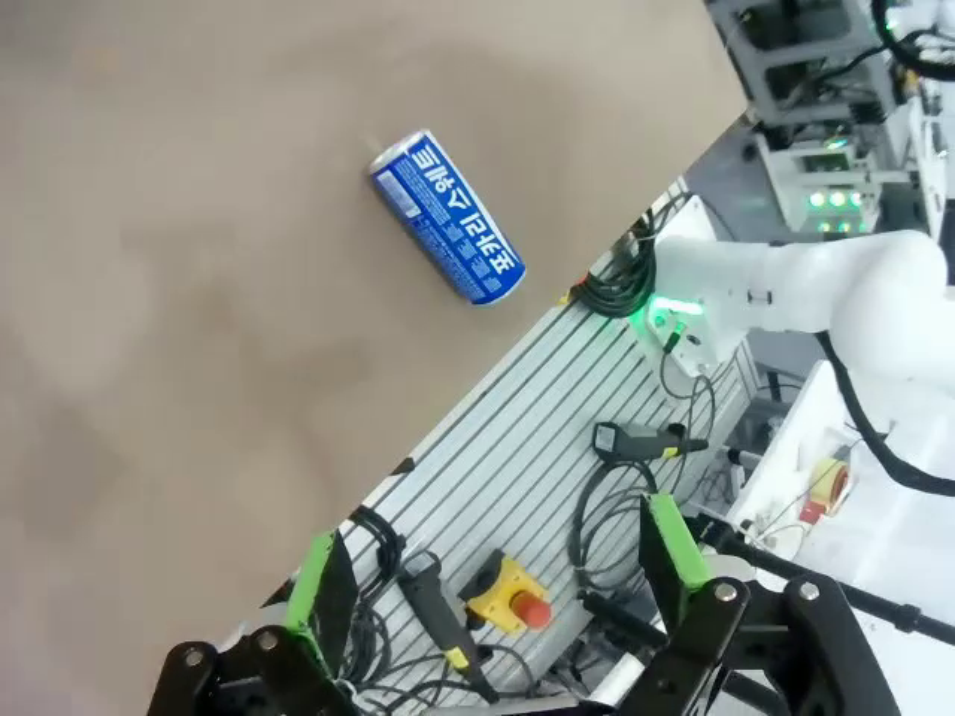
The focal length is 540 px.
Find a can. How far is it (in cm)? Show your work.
Pixel: (446, 217)
Edge pixels: (391, 146), (505, 297)
Size in the image = √((505 - 391)² + (297 - 146)²) = 189 px
Physical size ≈ 14.0 cm
Distance = focal length · physical size / size in the image = 540 · 14.0 / 189 = 40.0 cm
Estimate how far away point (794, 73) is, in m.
2.04
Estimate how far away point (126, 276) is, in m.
0.30
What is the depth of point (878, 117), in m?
1.73
